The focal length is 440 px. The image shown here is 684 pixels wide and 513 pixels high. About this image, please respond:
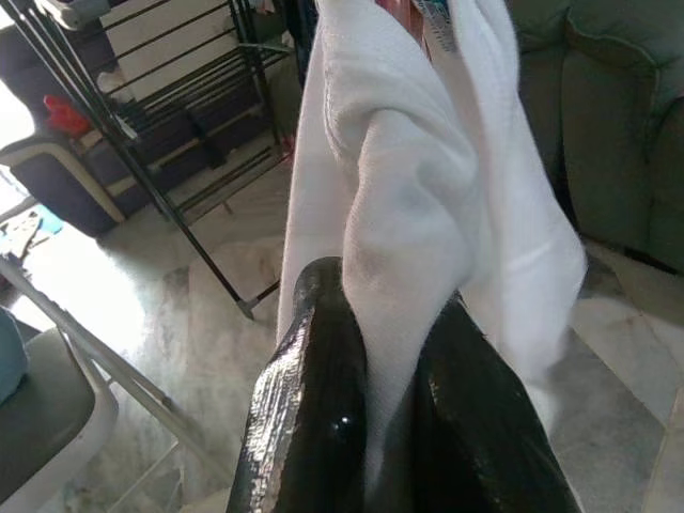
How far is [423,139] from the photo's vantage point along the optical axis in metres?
0.079

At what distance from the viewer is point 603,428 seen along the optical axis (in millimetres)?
757

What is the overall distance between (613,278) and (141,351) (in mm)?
1237

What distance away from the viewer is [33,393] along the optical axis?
2.187 feet

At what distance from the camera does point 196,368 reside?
112.5 centimetres

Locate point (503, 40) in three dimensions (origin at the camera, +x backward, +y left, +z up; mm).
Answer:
(-146, -54, 74)

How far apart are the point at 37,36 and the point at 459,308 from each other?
122.5 centimetres

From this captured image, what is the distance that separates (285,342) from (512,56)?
0.140 meters

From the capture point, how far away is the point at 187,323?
1.264 metres

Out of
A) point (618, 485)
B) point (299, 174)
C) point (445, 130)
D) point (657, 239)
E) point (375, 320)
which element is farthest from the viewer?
point (657, 239)

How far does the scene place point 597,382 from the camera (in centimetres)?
81.4

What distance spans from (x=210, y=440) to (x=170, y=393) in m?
0.207

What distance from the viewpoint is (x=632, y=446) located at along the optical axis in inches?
28.50

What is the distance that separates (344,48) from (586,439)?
0.868 m

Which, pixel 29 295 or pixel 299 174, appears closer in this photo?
pixel 299 174

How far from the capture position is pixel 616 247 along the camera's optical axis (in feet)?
3.132

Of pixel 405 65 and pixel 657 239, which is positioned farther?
pixel 657 239

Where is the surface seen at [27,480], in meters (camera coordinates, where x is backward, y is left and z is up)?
(-0.547, 0.405, -0.285)

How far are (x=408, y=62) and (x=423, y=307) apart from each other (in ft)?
0.165

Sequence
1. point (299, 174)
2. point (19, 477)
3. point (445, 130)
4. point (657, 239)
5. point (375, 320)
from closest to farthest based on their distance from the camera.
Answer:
point (375, 320), point (445, 130), point (299, 174), point (19, 477), point (657, 239)

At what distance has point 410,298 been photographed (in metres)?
0.061

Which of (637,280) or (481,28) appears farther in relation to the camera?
(637,280)

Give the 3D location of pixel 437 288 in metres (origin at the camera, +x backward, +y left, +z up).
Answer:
(-0.064, -0.014, -0.005)
